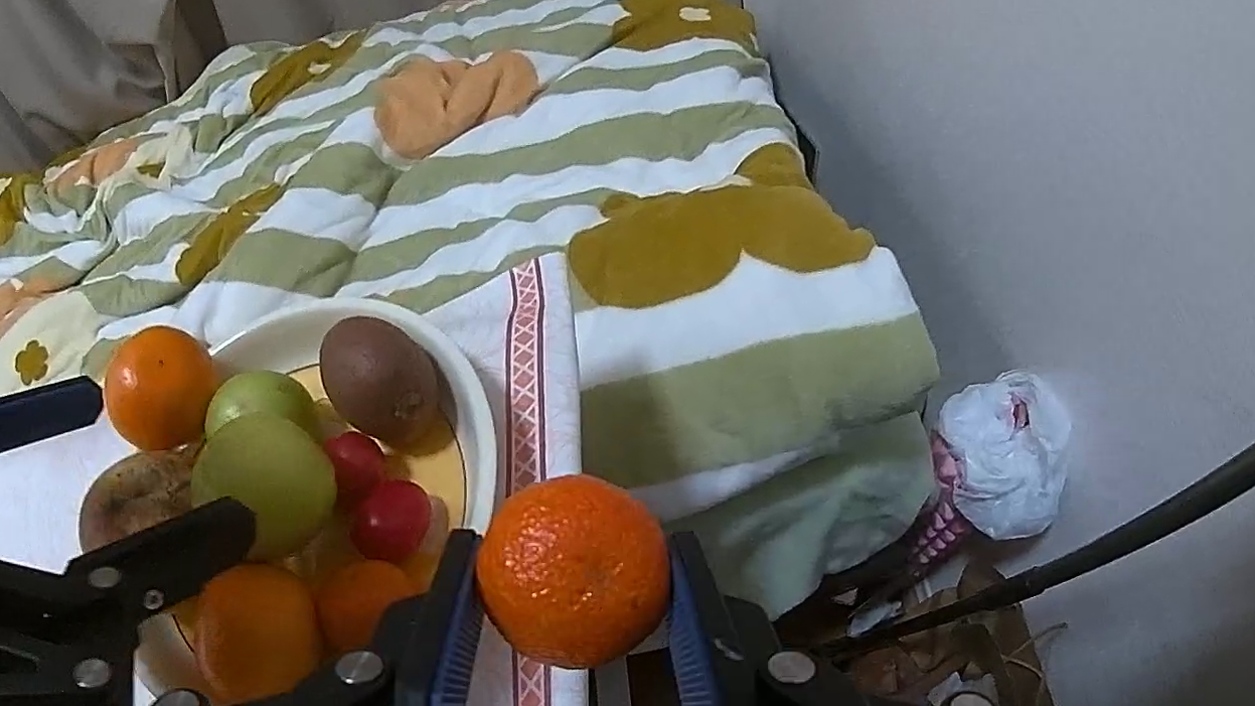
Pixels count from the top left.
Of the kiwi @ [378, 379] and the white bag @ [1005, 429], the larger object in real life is the white bag.
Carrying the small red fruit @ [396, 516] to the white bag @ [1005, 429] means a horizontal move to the right in the frame.
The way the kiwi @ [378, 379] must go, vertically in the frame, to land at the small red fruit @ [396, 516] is down.
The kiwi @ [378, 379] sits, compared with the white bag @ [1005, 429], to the left in the photo.
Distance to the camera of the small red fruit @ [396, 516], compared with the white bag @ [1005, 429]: closer.
